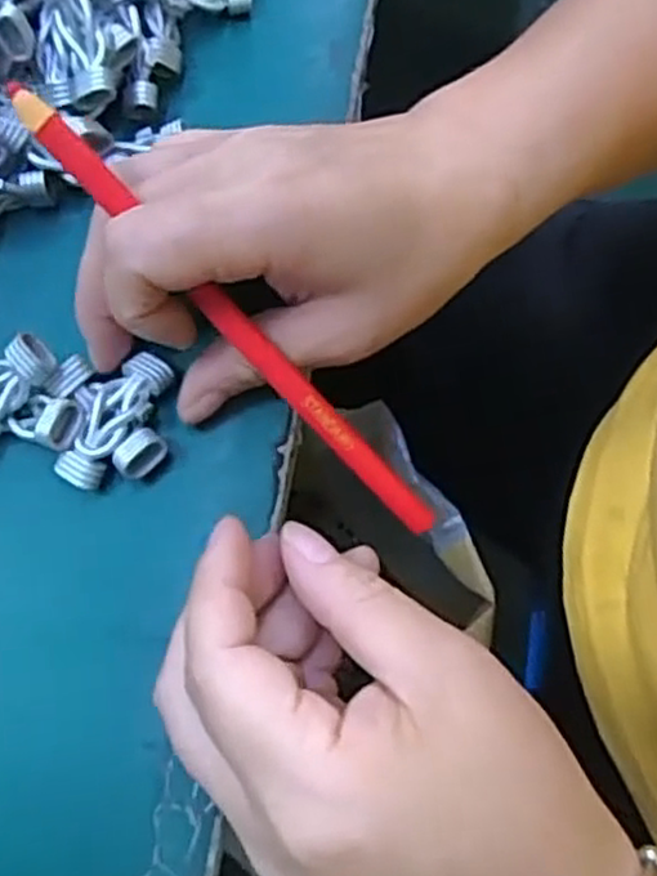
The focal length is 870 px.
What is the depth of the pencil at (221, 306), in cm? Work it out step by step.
Edges: (7, 86), (427, 531)
Actual span across the view ≈ 17.2 cm
Apparent span = √((427 − 7)² + (531 − 86)²) = 612 px
Depth = focal length × actual span / apparent span = 870 × 17.2 / 612 = 24.5 cm
